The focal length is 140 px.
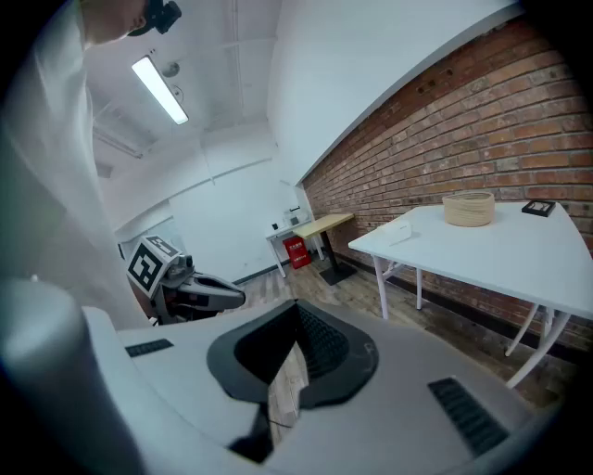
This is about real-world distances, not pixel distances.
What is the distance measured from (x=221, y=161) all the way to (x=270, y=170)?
97.0 cm

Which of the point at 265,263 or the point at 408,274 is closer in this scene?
the point at 408,274

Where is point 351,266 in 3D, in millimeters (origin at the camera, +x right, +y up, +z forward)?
(766, -451, 1867)

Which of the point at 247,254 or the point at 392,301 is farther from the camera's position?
the point at 247,254

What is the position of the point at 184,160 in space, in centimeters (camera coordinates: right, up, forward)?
(-224.6, 147.6, 218.8)

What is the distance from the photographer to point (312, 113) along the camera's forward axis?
3.751 feet

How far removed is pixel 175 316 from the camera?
0.556 feet

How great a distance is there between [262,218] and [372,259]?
6.665 ft

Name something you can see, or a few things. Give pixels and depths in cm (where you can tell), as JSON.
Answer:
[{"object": "packet", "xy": [400, 233], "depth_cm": 43.0}, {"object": "container", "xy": [468, 209]}]

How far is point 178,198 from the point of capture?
2.26m

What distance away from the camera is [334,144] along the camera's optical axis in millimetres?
1156

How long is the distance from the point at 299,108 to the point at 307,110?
18.3cm

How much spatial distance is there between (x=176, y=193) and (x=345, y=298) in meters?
3.37

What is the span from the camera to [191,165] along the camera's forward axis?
2235mm

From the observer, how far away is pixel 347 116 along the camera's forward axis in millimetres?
804

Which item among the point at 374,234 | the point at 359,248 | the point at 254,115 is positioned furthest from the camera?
the point at 254,115

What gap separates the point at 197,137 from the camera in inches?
85.83

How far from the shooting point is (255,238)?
2.69 meters
